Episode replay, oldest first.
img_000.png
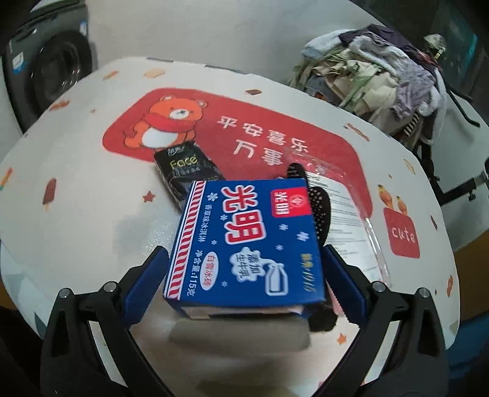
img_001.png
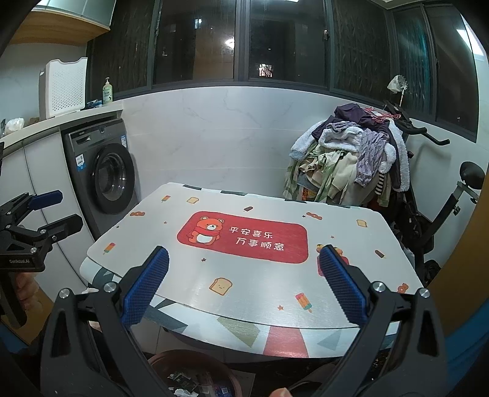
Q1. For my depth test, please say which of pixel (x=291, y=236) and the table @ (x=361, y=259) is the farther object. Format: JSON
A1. {"estimate": "pixel (x=291, y=236)"}

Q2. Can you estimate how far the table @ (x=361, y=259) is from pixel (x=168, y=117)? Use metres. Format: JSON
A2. {"estimate_m": 1.374}

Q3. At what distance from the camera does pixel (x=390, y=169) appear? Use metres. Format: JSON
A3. {"estimate_m": 0.761}

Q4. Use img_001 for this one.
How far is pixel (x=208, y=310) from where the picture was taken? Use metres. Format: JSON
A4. {"estimate_m": 0.325}

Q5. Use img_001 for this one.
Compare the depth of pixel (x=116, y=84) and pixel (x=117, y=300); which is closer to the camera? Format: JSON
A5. {"estimate": "pixel (x=117, y=300)"}

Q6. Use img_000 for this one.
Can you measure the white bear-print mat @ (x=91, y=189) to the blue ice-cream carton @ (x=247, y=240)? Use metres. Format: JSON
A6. {"estimate_m": 0.169}

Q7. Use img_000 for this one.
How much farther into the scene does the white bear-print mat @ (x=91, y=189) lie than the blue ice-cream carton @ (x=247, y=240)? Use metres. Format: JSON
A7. {"estimate_m": 0.050}

